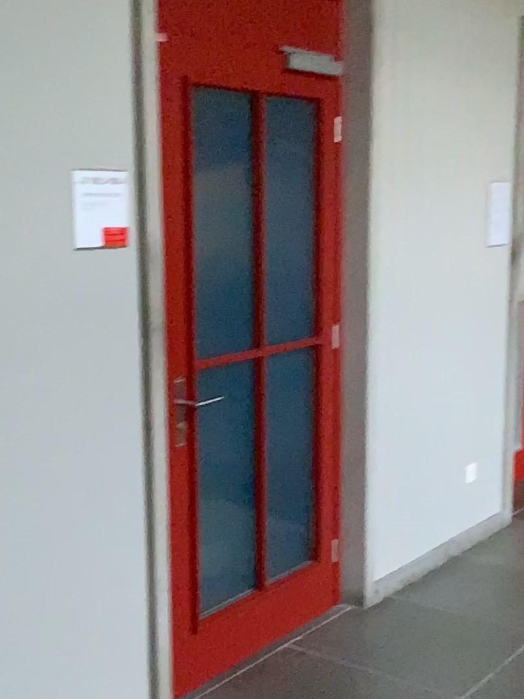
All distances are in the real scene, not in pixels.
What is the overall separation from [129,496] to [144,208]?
853 mm

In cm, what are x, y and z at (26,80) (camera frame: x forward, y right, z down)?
(266, -60, -68)

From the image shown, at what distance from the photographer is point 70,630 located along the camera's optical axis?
2.95m

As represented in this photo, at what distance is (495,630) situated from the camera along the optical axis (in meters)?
4.09

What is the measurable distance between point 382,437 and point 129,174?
191cm

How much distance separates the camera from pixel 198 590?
4272mm

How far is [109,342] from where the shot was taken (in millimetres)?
3013

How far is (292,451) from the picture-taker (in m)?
4.33

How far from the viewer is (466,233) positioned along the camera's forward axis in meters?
5.05

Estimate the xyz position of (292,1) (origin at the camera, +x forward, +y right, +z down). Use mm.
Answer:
(3770, 108, -1230)

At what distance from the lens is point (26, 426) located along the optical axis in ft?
9.01

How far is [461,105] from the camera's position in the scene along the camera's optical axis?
490cm

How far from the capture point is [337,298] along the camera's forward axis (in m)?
4.08

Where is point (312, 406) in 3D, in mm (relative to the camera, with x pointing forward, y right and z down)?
(4235, 203, 232)
